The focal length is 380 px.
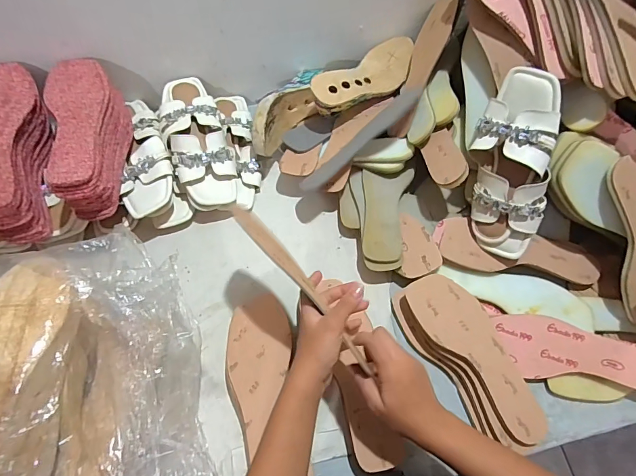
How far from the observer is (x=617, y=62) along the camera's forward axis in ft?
1.428

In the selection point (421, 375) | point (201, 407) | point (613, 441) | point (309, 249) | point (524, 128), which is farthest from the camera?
point (613, 441)

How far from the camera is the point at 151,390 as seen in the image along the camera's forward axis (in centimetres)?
41.9

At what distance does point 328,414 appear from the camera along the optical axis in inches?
20.09

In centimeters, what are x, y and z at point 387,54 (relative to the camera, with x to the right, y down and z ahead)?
(12.9, -33.7, 69.7)

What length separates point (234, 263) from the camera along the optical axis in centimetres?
61.9

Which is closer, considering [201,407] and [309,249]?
[201,407]

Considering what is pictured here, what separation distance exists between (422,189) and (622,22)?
0.318 m

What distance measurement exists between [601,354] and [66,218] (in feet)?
2.613

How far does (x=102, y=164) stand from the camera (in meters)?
0.540

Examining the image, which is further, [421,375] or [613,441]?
[613,441]

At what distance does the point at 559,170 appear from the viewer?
0.496 metres

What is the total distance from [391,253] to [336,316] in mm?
203

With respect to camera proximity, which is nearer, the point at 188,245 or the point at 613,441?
the point at 188,245

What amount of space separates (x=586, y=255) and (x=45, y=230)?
0.816 meters

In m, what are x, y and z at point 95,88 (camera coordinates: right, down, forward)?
(-0.329, -0.221, 0.578)

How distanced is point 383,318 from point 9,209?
0.528 meters

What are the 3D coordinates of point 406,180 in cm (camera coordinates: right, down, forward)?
(14.6, -9.4, 62.0)

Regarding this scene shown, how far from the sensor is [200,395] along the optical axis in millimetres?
538

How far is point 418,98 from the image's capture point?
60.3cm

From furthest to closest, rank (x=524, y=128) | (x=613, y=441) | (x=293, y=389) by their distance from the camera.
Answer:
1. (x=613, y=441)
2. (x=524, y=128)
3. (x=293, y=389)

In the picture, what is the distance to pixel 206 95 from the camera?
0.676 m

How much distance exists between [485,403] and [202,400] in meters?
0.381
